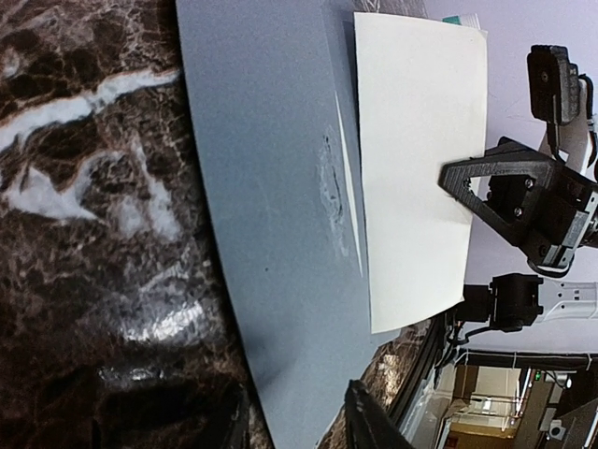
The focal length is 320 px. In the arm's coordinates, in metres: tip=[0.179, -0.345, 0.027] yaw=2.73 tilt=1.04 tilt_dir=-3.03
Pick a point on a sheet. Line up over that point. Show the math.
Sheet: at (422, 69)
Spot straight below the gripper: (261, 384)
Error right in the image ≈ 0.093 m
Error up in the image ≈ 0.143 m
Image right, in the arm's axes = (cos(yaw), sin(yaw)) = (cos(2.73), sin(2.73)) = (-0.916, 0.400)
Image up, in the arm's axes = (-sin(yaw), cos(yaw)) = (-0.400, -0.916)
Move = error right · image right + error up · image up = 0.093 · (-0.916, 0.400) + 0.143 · (-0.400, -0.916) = (-0.142, -0.094) m
Goal = tip + move = (0.179, -0.345) + (-0.142, -0.094) = (0.037, -0.439) m
Length of the move = √((-0.142)² + (-0.094)²) = 0.170 m
Lined up before moving (within 0.02 m)? 0.170 ≥ 0.02, so no
